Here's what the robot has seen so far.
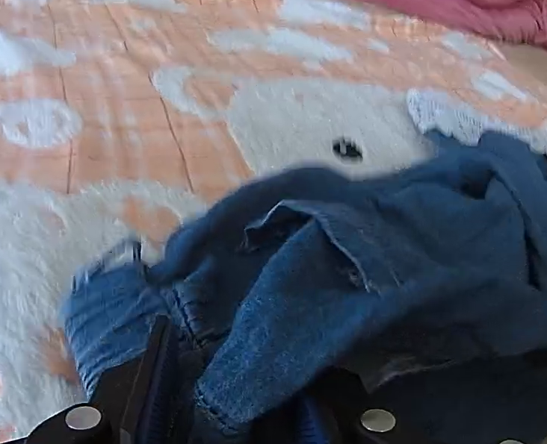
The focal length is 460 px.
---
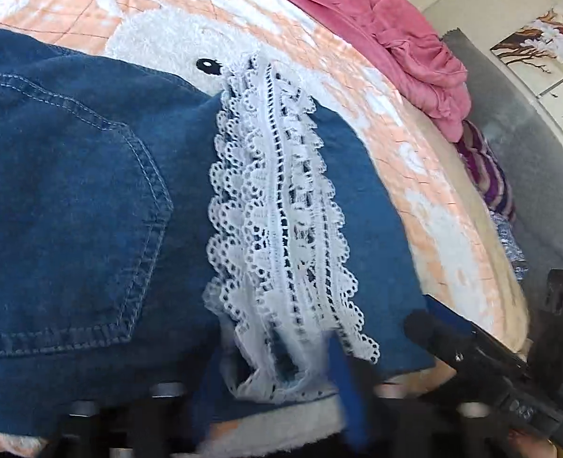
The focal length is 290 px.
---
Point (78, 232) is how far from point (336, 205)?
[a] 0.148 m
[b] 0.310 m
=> [a] 0.148 m
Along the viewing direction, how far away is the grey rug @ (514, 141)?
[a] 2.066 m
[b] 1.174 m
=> [b] 1.174 m
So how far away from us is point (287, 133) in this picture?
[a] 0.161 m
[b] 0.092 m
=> [a] 0.161 m
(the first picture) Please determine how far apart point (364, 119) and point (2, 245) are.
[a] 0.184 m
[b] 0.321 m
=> [b] 0.321 m
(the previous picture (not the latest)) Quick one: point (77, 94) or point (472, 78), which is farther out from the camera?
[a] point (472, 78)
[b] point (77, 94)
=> [a] point (472, 78)
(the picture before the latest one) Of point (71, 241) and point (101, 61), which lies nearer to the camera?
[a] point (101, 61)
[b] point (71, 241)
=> [b] point (71, 241)
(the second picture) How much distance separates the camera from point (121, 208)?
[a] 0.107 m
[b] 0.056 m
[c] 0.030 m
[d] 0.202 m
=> [a] 0.107 m
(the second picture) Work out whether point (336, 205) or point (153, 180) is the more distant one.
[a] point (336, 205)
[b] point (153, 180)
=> [a] point (336, 205)
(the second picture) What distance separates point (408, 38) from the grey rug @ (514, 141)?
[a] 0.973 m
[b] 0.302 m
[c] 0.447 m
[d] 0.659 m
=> [a] 0.973 m
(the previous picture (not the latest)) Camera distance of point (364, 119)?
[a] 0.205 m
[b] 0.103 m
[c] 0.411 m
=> [c] 0.411 m
